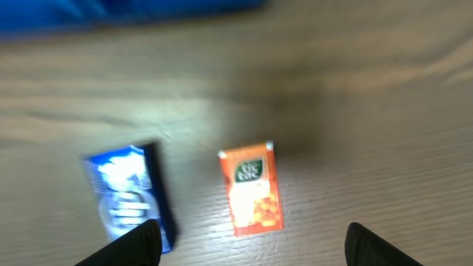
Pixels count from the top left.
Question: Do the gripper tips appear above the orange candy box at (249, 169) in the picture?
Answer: no

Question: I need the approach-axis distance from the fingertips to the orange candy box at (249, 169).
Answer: 3.5 inches

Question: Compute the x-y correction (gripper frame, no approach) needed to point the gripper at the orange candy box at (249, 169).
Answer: left: 0.2 inches, down: 1.1 inches

